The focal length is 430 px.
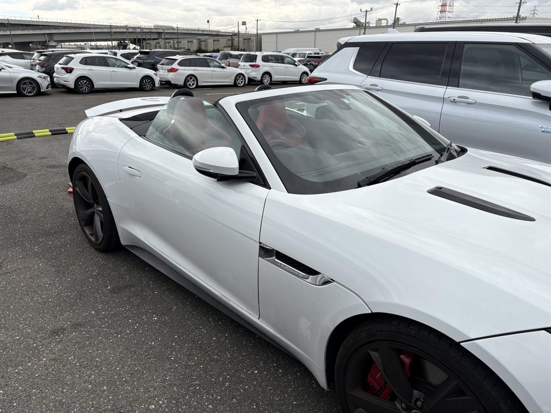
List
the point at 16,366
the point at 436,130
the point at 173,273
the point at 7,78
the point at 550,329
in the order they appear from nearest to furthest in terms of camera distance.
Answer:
the point at 550,329
the point at 16,366
the point at 173,273
the point at 436,130
the point at 7,78

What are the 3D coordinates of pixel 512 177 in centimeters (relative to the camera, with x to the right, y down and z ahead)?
(125, -16, 225)

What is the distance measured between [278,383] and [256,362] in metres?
0.19

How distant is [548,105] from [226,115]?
311 cm

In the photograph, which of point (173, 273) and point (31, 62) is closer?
point (173, 273)

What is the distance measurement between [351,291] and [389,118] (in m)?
1.58

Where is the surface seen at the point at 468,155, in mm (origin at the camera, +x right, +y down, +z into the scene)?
(1182, -309, 2604)

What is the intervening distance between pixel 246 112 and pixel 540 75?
323cm

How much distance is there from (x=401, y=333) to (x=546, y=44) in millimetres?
4056

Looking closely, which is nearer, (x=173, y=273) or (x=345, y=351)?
(x=345, y=351)

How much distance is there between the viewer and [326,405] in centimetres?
203

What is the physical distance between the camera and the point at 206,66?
18.0m

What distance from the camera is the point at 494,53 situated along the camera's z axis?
14.2ft

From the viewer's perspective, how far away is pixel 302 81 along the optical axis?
2105 cm

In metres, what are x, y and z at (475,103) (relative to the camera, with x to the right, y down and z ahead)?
(2.02, -1.05, 4.32)

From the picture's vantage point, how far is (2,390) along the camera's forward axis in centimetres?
211

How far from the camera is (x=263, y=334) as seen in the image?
2166mm

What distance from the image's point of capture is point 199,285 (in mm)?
2471

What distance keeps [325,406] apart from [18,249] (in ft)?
9.40

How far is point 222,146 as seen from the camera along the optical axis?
2.44 m

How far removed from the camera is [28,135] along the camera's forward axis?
7.12 meters

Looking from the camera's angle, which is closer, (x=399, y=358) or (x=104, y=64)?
(x=399, y=358)

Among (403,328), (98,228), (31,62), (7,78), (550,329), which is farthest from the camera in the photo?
(31,62)
